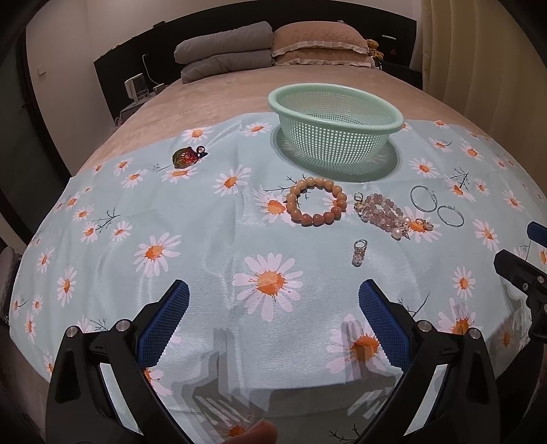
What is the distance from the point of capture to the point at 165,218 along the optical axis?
0.239 meters

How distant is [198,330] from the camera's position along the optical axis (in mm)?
151

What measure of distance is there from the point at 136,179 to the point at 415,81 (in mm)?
1924

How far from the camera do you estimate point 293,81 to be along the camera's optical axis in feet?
2.156

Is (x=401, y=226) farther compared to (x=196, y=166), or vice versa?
(x=196, y=166)

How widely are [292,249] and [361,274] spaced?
6.8 centimetres

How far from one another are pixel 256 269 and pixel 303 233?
0.061 m

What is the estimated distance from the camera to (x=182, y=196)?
265 millimetres

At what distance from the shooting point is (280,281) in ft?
0.570

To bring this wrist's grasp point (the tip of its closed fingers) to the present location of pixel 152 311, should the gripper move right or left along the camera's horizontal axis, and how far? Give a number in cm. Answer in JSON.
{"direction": "left", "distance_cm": 5.2}

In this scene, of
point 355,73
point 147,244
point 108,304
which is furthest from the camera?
point 355,73

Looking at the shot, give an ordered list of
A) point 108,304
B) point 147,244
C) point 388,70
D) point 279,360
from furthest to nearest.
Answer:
point 388,70 > point 147,244 > point 108,304 > point 279,360

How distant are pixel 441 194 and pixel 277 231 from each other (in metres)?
0.245

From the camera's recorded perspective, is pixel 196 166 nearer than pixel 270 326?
No

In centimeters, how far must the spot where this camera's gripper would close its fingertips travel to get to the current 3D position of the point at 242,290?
5.3

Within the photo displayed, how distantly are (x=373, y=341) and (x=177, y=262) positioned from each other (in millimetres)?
193

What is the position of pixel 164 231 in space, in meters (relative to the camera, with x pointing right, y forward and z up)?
(-0.128, 0.226, -0.011)

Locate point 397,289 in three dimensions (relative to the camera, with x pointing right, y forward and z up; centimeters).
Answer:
(11.1, 15.8, -6.0)

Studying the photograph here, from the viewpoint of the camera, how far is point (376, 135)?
214 mm

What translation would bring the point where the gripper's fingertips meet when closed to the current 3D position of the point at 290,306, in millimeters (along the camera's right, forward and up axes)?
(15, 30, -33)

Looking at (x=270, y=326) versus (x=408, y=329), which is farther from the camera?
(x=270, y=326)

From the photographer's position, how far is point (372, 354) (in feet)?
0.420

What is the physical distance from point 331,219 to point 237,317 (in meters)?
0.134

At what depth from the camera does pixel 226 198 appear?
24.9 centimetres

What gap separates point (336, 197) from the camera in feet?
0.771

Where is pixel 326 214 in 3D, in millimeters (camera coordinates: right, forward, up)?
(56, 217, 8)

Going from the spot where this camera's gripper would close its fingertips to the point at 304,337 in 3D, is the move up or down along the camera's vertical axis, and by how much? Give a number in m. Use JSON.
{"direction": "down", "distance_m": 0.054}
